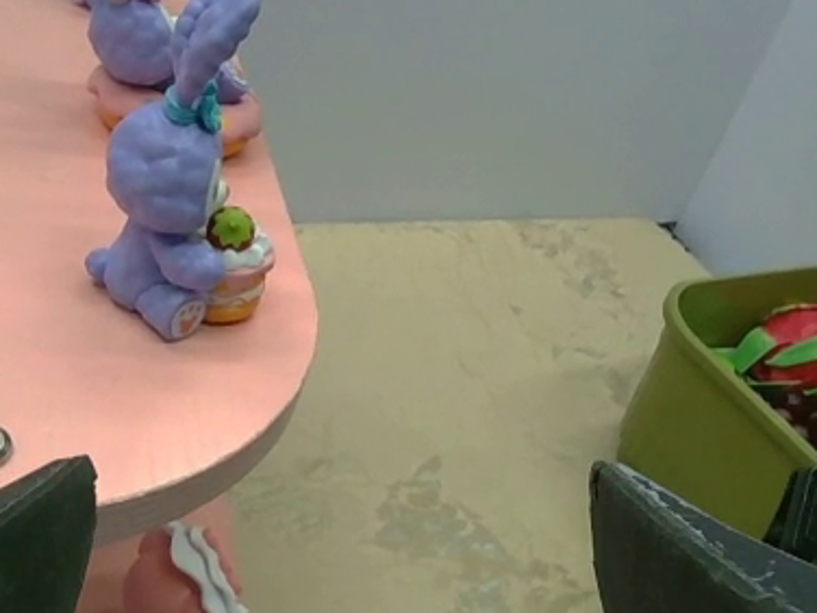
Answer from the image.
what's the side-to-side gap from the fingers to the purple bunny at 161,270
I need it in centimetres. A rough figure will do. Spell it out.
Five centimetres to the left
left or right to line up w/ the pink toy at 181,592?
Left
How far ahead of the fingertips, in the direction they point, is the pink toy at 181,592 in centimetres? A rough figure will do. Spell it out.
Five centimetres
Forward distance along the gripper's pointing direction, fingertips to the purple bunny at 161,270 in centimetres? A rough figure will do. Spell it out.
Eight centimetres
